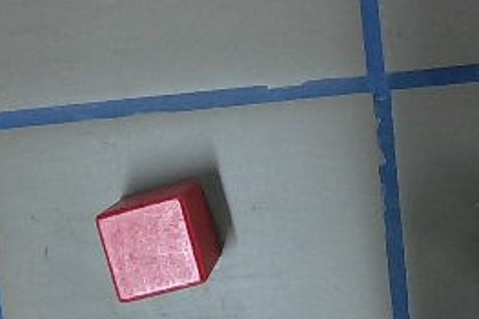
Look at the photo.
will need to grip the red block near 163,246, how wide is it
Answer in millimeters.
60 millimetres
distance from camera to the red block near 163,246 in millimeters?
442 millimetres
